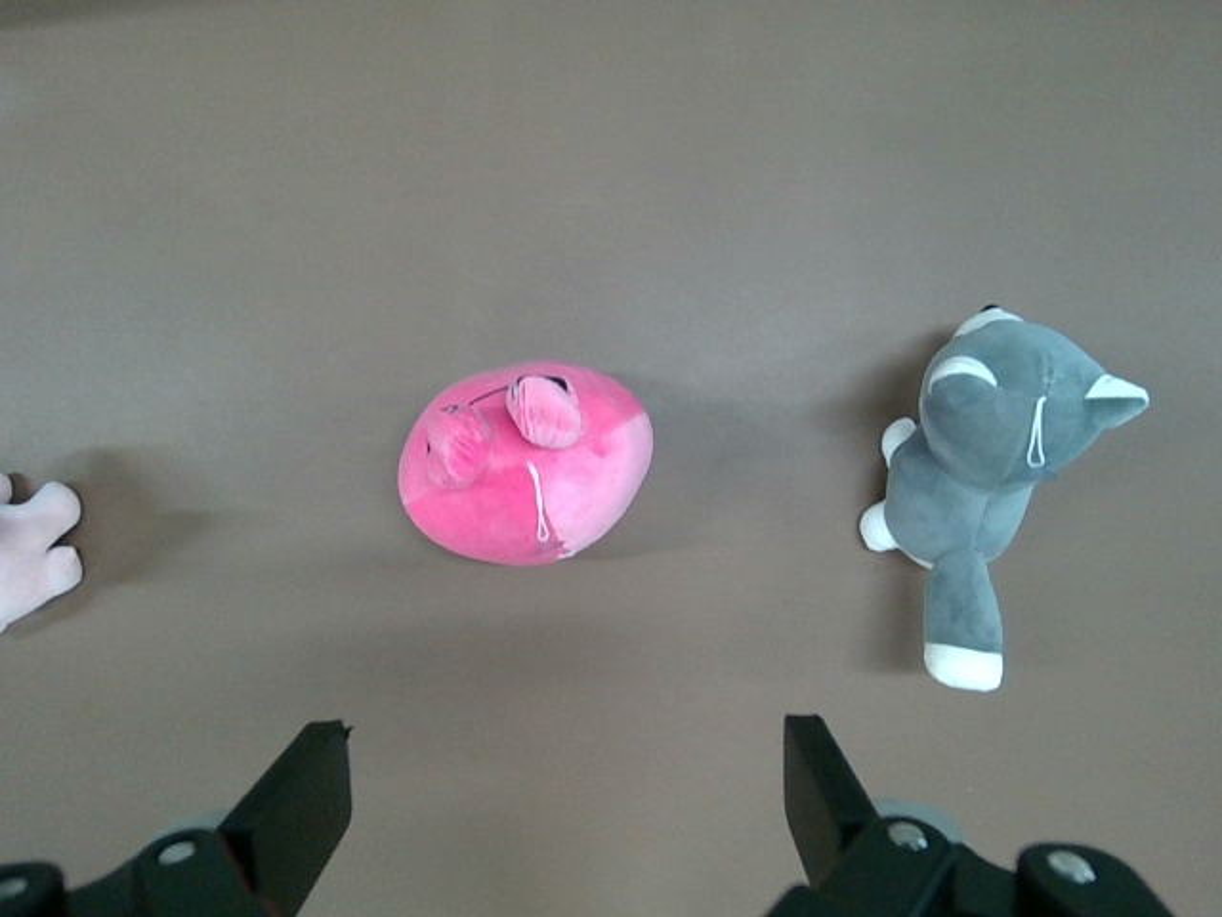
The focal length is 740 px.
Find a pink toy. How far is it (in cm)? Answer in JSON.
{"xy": [524, 463], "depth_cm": 47.0}
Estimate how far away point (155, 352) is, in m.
0.627
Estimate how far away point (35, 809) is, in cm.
64.4
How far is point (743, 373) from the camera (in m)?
0.621
